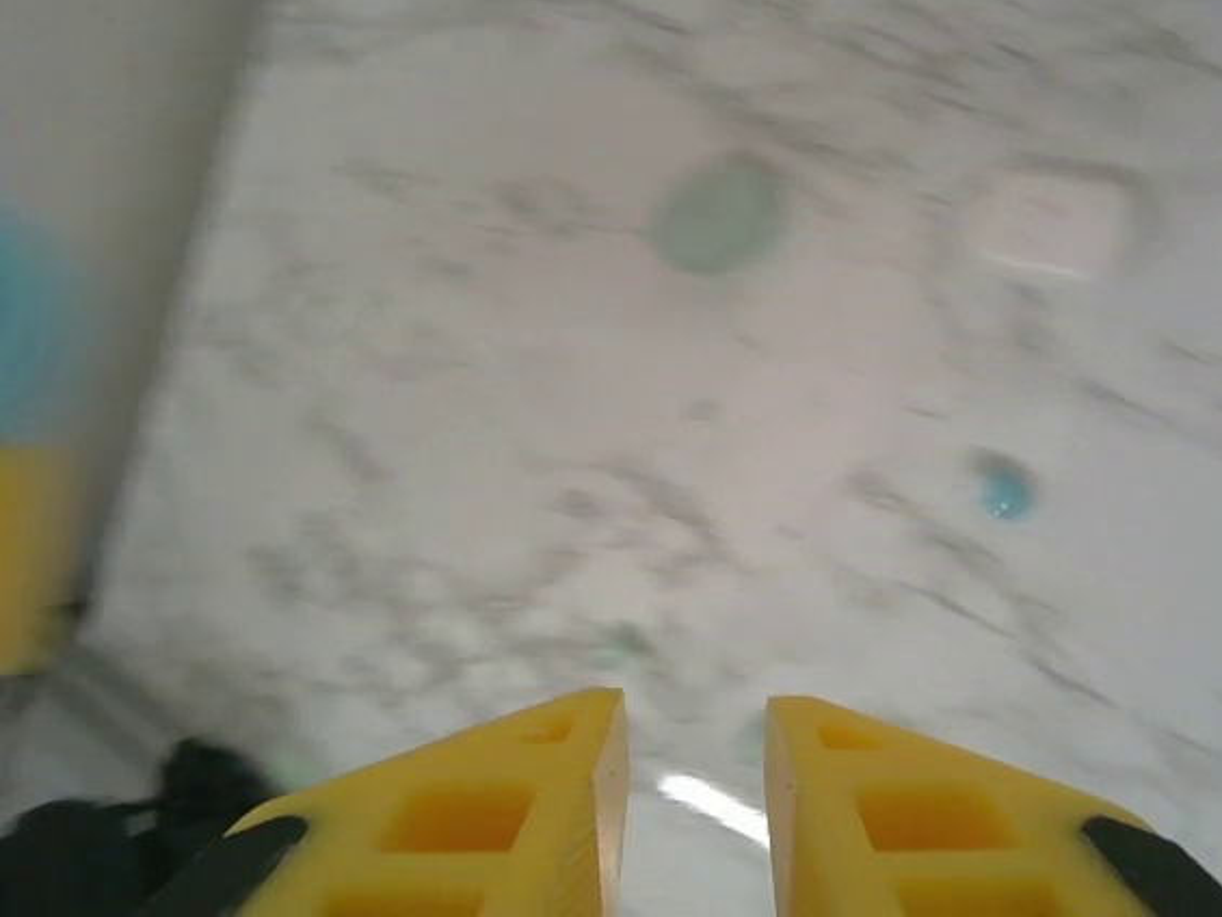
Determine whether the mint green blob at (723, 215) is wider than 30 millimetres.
yes

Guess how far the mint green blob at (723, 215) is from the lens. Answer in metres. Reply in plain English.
Looking through the camera, the mint green blob at (723, 215) is about 0.416 metres away.

